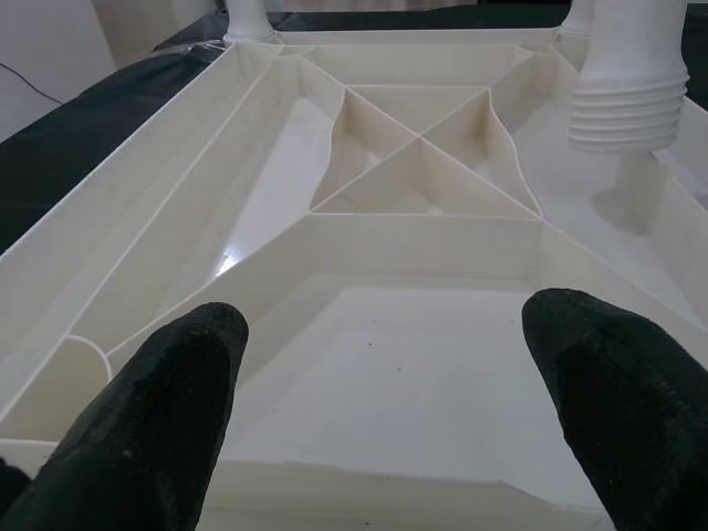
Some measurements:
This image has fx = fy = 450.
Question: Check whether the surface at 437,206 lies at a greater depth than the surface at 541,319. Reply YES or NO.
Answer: YES

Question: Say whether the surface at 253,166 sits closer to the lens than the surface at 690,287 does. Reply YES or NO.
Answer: NO

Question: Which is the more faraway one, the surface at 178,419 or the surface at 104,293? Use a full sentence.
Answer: Of the surface at 178,419 and the surface at 104,293, the more remote from the camera is the surface at 104,293.

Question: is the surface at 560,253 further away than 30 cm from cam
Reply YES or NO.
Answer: NO

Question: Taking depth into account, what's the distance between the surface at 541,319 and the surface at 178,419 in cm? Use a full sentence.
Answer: The distance of the surface at 541,319 from the surface at 178,419 is about 7.1 cm.

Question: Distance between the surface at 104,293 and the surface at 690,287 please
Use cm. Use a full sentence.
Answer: The surface at 690,287 lies at a distance from the surface at 104,293 of about 23.4 cm.

